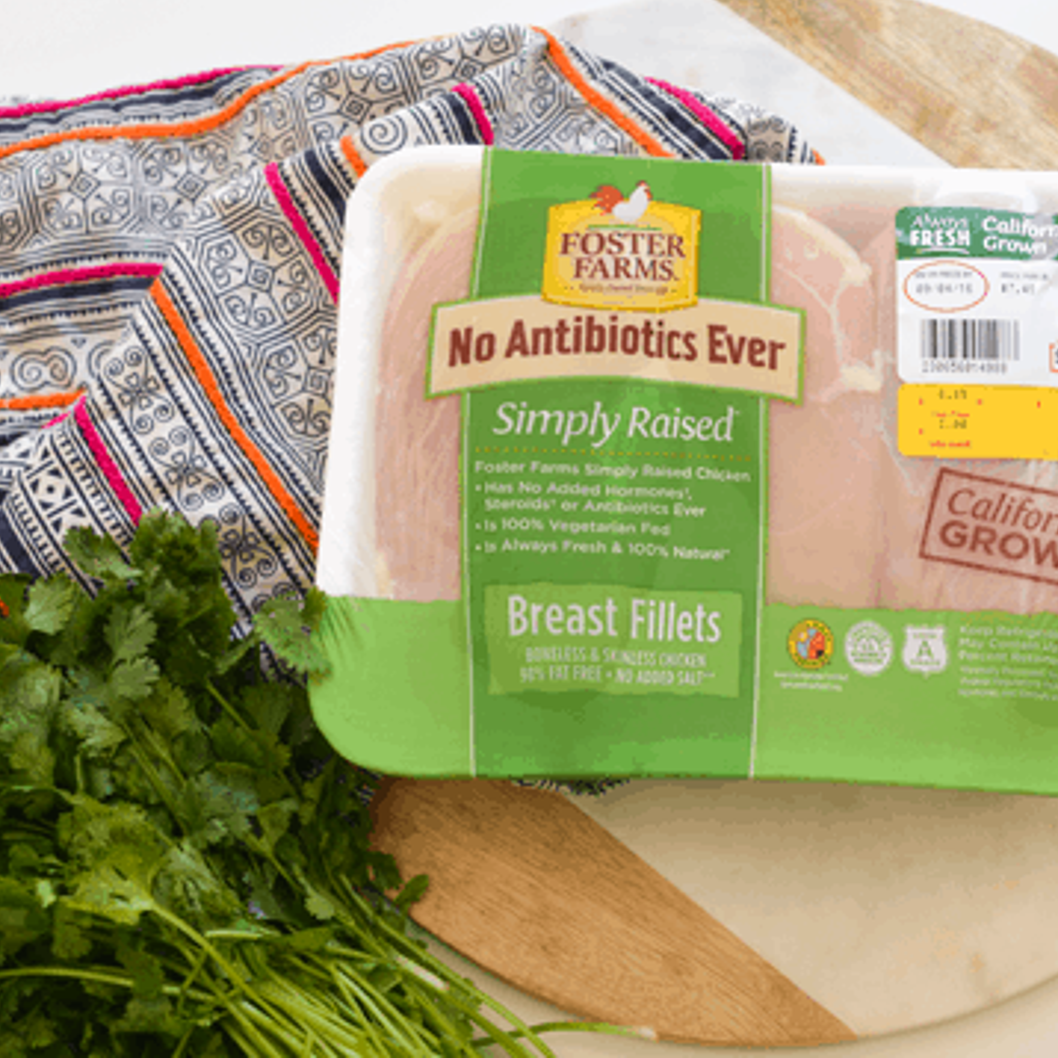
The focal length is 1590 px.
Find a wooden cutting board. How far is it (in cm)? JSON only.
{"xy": [669, 905], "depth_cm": 47.6}
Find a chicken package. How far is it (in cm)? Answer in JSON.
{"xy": [772, 480], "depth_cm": 44.2}
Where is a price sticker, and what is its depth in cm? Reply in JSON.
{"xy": [1015, 424], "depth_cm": 43.8}
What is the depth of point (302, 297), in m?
0.489
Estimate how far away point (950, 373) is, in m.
0.442
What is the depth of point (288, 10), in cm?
56.6
